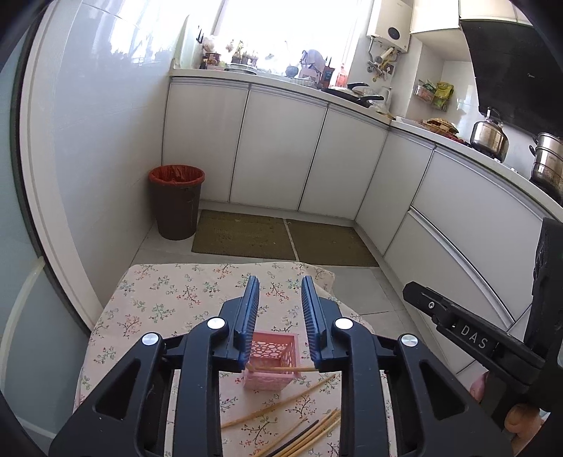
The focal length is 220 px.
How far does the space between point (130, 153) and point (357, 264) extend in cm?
116.8

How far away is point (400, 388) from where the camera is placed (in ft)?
0.17

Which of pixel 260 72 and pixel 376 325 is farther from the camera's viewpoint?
pixel 260 72

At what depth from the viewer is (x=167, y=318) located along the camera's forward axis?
36.2 cm

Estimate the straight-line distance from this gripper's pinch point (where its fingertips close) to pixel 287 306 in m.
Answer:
0.36

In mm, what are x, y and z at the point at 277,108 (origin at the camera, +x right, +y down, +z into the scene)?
(-21, -582, 921)

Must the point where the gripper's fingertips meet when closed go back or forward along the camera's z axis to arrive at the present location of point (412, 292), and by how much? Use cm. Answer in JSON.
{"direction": "forward", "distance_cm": 2.6}

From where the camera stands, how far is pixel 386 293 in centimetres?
95.3

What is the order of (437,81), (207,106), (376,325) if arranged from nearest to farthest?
(376,325)
(207,106)
(437,81)

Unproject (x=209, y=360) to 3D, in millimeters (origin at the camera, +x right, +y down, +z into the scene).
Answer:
(-25, 45, 62)

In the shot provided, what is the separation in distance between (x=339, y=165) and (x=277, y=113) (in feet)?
1.45

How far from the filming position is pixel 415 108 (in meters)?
1.17

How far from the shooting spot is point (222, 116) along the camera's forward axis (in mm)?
905

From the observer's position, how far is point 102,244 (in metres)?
0.50

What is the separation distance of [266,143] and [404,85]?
1207 mm

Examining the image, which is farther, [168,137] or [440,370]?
[168,137]

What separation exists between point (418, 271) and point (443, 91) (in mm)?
1362

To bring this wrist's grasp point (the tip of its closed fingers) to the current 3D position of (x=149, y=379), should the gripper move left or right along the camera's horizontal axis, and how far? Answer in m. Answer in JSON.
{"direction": "left", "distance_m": 0.043}

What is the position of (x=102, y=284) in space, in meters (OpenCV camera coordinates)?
(-0.566, 0.173, 0.495)

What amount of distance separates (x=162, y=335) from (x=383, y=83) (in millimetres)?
1991

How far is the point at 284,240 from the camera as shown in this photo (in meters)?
1.14

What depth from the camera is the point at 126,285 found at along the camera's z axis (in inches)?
15.10

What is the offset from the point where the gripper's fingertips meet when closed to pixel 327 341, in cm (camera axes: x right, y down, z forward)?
(1.8, 0.9, -5.4)

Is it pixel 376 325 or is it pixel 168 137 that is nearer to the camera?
pixel 376 325

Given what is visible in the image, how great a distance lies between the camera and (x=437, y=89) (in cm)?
102.8

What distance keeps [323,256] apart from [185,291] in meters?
0.80

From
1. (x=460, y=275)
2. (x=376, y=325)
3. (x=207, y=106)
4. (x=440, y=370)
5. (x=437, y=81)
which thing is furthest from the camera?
(x=437, y=81)
